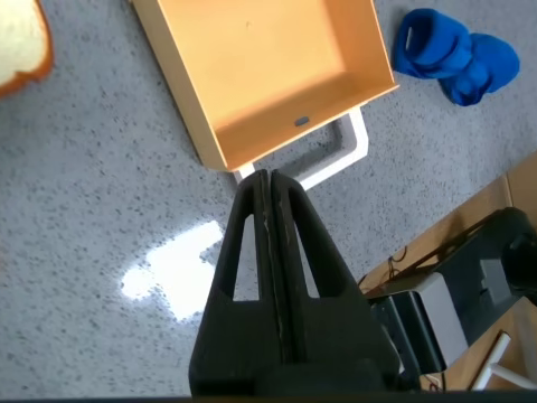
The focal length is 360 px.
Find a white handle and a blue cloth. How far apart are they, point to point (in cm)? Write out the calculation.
White handle: at (352, 129), depth ≈ 36.3 cm
Blue cloth: at (472, 62), depth ≈ 41.4 cm
Difference across the image ≈ 17.9 cm
Depth difference = 41.4 − 36.3 = 5.1 cm
Straight-line distance = √(difference across the image² + depth difference²) = √(17.9² + 5.1²) = 18.6 cm
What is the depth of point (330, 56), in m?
0.383
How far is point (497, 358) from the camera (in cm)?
180.9
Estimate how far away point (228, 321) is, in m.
0.080
